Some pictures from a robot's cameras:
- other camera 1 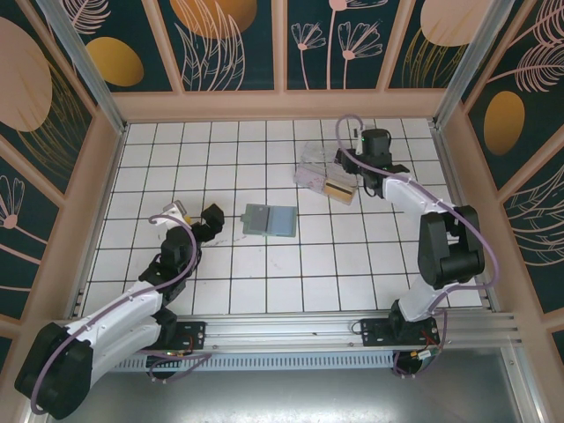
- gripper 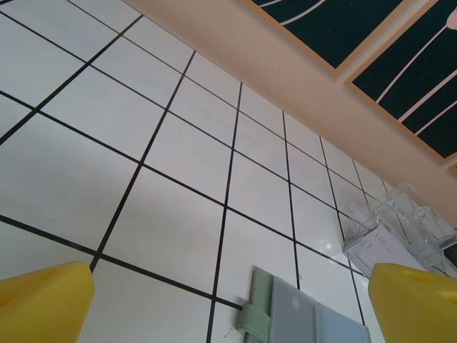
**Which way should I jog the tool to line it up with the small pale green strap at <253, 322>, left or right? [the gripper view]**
right

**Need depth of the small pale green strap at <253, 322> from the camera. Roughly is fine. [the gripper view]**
about 23 cm

